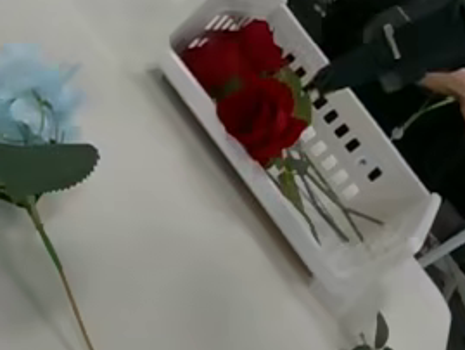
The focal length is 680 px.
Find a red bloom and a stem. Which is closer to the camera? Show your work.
Red bloom: pixel (265, 118), depth ≈ 72.1 cm
Stem: pixel (33, 215), depth ≈ 45.1 cm
Compare the depths: 45.1 < 72.1
Closer: stem
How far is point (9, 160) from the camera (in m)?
0.352
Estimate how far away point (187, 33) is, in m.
0.783
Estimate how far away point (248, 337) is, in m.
0.604
